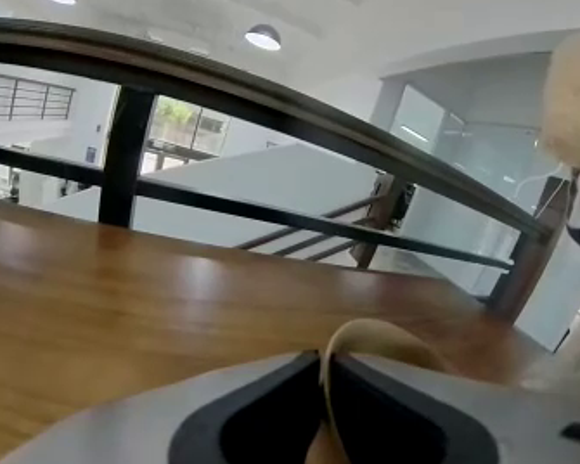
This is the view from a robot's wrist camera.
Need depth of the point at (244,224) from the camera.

Depth: 2.13 m.

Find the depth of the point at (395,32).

It's roughly 2.43 m from the lens.

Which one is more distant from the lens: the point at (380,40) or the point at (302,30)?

The point at (302,30) is farther.

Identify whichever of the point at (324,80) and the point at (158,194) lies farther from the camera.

I'd go with the point at (324,80).

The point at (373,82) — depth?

3.11 m, roughly.

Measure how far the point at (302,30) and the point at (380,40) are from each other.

Estimated: 2.31 m.

